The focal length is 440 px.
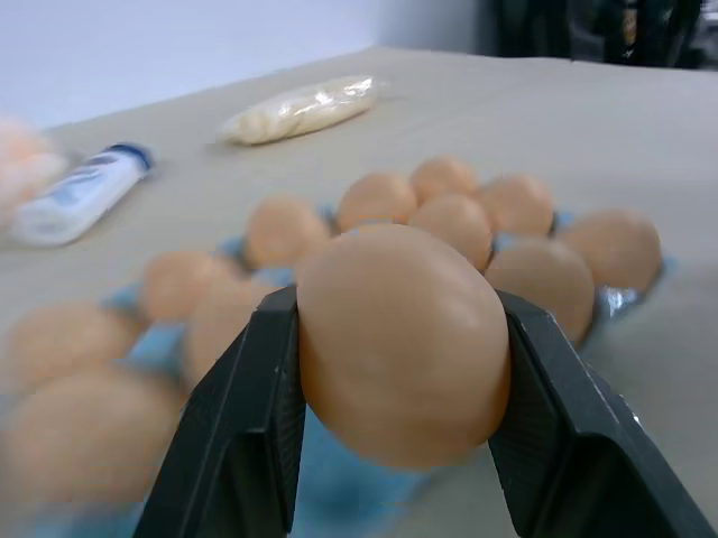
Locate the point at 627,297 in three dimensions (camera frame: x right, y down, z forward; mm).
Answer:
(100, 10, 164)

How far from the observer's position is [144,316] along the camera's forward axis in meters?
0.167

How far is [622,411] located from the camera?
6.2 centimetres

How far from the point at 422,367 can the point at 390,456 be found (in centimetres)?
1.8

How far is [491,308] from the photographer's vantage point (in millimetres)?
75

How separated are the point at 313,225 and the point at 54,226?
0.223 metres

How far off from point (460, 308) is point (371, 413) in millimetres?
22

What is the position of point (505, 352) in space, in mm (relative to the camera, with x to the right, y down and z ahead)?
(24, 14, 74)

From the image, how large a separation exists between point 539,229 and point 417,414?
0.499 feet

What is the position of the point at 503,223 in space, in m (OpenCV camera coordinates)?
(0.065, -0.021, 0.201)

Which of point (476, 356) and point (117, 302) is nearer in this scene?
point (476, 356)

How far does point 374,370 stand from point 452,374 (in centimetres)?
1.2

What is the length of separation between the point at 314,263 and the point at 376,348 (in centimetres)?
2.2

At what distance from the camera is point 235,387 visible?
0.064 metres

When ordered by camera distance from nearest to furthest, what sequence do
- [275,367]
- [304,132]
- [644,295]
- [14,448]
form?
[275,367] → [14,448] → [644,295] → [304,132]

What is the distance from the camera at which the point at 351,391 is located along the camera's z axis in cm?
7.3

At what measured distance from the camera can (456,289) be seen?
0.074 meters

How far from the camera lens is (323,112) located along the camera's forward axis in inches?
17.86

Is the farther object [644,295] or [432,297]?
[644,295]

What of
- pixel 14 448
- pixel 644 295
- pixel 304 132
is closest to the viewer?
pixel 14 448

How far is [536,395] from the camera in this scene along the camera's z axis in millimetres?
65

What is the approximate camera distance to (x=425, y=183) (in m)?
0.226
